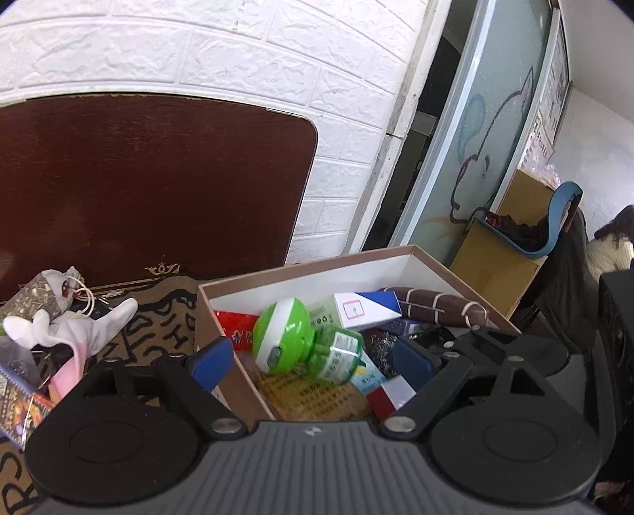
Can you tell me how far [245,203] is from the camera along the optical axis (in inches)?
14.59

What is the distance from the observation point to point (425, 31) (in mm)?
400

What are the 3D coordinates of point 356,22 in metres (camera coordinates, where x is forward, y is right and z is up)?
(0.335, 0.070, 0.382)

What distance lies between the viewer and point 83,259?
26.6 cm

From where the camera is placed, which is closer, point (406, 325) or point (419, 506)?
point (419, 506)

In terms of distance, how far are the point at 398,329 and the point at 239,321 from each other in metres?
0.183

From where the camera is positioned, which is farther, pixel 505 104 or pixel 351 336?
pixel 505 104

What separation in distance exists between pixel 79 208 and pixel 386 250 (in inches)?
14.07

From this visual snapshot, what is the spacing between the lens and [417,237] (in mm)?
822

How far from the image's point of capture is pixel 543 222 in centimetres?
82.2

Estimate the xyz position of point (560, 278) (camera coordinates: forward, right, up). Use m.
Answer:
(1.110, 1.274, -0.053)

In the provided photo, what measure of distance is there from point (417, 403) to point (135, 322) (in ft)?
1.022

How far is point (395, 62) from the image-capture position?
0.428 meters

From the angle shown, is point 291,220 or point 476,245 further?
point 476,245

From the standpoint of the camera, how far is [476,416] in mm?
56

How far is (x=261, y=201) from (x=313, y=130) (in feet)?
0.390

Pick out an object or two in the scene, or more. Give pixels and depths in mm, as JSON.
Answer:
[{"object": "counter", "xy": [159, 313], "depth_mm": 305}, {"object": "cardboard box", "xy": [301, 269], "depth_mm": 267}]

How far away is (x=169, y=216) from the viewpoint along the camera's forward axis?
0.315 m
